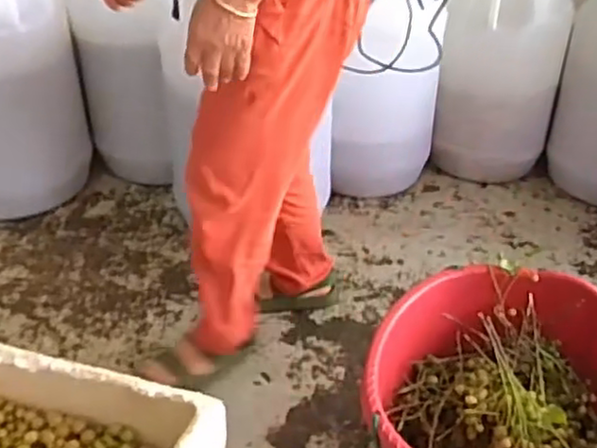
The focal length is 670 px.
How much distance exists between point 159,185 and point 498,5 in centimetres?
103.3

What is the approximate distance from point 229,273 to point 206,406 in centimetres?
31.5

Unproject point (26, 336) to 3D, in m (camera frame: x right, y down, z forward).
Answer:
(-0.535, 0.223, 1.437)

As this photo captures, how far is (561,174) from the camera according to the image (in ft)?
6.176

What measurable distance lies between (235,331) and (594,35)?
119.5cm

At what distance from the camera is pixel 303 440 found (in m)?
1.185

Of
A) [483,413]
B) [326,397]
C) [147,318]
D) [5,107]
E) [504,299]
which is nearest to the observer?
[483,413]

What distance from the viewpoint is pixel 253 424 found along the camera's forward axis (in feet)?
3.978

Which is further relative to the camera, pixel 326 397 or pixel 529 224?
pixel 529 224

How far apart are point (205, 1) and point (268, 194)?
34.5cm

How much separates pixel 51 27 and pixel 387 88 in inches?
32.01

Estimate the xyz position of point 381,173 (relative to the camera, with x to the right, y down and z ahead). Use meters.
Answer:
(0.236, -0.143, 1.867)

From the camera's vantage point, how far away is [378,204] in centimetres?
184.0

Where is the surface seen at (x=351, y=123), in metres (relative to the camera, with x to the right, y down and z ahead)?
(0.149, -0.274, 1.810)

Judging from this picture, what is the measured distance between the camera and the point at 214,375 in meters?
1.305

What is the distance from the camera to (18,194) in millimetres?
1804

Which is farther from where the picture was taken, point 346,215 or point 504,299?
point 346,215

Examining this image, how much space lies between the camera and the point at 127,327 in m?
1.451

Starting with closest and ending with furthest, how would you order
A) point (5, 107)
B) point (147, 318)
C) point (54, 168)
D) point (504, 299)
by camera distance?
1. point (504, 299)
2. point (147, 318)
3. point (5, 107)
4. point (54, 168)

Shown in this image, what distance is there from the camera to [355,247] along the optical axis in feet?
5.509

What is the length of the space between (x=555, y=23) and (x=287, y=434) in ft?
3.885

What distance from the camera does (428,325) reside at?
42.45 inches

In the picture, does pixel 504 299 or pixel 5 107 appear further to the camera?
pixel 5 107
